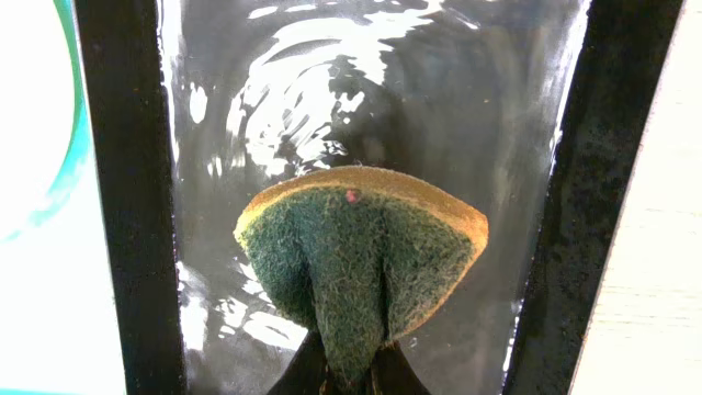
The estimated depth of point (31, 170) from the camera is 16.7cm.
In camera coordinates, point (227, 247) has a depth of 17.5cm.
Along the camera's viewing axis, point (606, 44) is 13.3cm out.
